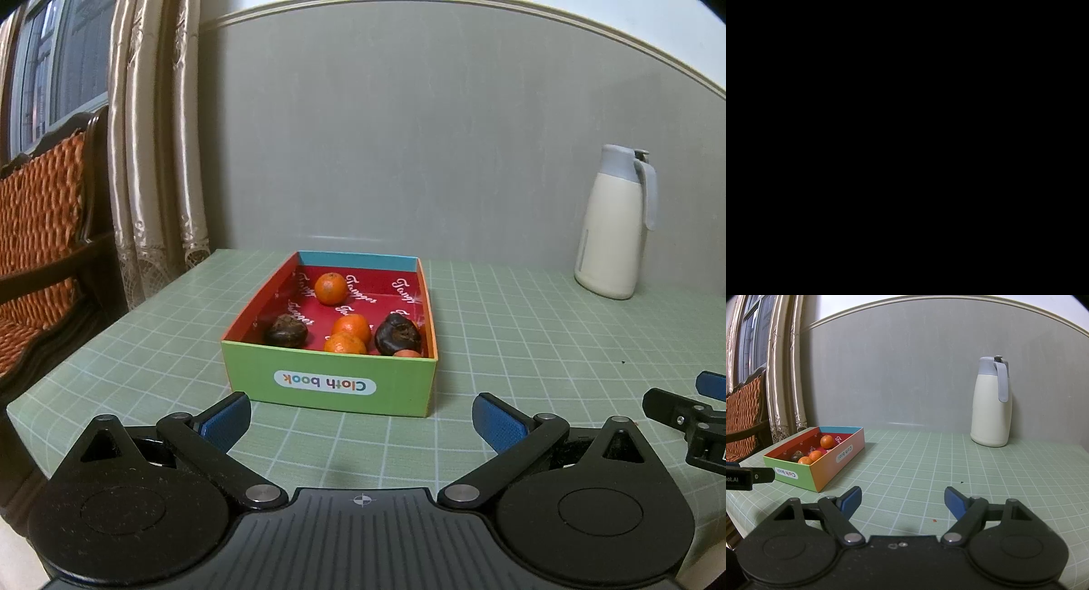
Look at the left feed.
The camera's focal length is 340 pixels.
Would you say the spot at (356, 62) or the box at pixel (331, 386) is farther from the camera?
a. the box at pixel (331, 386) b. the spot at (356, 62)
b
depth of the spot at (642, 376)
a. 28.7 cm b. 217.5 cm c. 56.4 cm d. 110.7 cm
a
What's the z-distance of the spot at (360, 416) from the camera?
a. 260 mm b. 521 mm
a
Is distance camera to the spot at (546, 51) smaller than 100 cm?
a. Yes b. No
a
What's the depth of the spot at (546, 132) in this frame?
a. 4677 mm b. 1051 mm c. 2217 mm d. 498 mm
d
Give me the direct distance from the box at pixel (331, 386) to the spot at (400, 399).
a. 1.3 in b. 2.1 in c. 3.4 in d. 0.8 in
b
